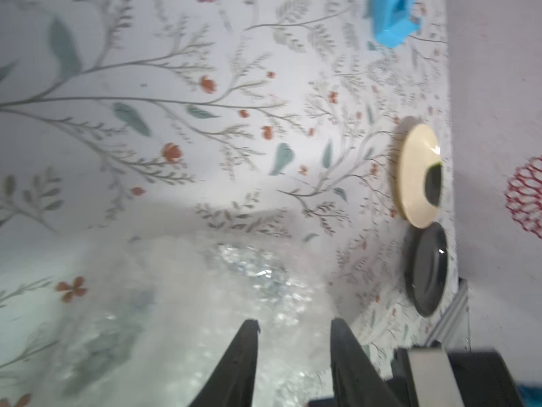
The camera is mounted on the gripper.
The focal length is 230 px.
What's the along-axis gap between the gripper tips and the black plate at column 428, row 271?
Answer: 10.1 inches.
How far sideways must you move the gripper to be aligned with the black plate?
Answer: Right 9.2 inches.
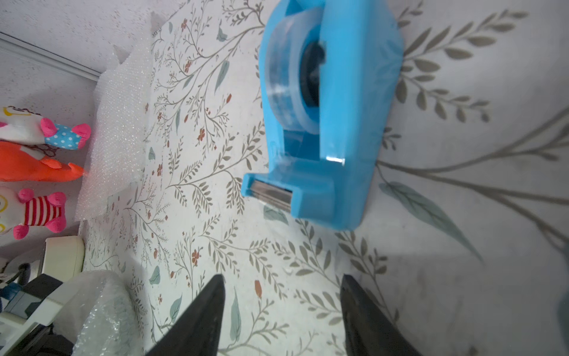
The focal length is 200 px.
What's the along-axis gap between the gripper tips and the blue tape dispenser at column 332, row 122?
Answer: 0.7 inches.
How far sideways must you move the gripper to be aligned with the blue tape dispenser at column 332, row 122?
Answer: Right 0.8 inches.
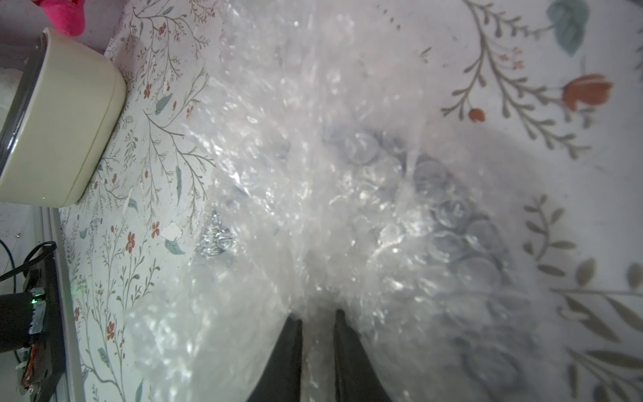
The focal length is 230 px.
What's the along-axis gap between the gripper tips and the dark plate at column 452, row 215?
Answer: 0.6 inches.
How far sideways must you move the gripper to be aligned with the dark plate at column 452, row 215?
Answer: Right 2.1 inches.
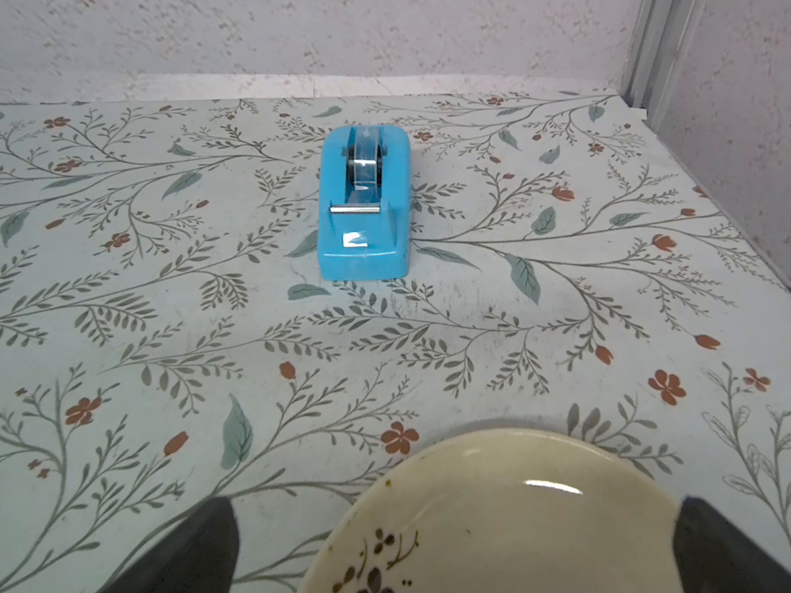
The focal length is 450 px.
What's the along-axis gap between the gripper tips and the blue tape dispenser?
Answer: 6.4 inches.
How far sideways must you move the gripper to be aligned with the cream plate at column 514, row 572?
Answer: Right 0.8 inches.
